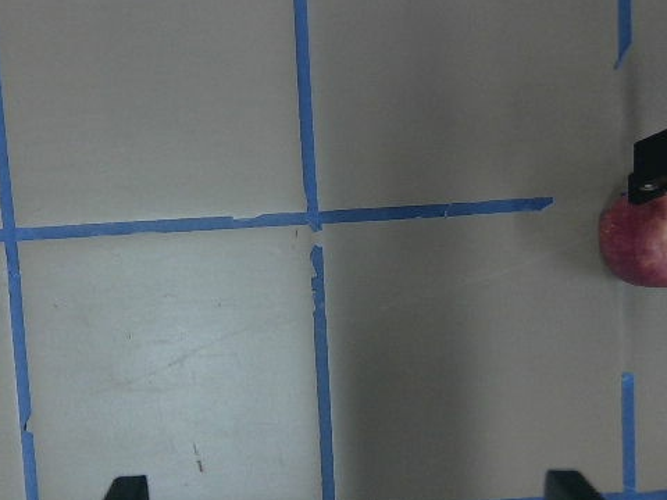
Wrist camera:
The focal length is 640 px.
At what distance from the camera does the surface at (72,252) appear?
Answer: 19.5 inches.
The surface at (72,252) and the surface at (617,28): distance?
Answer: 17.7 inches.
What is the true 3D distance from the surface at (412,271) to the surface at (206,252)?
Answer: 6.4 inches.
Depth to the surface at (275,97), please.
Answer: 19.4 inches.
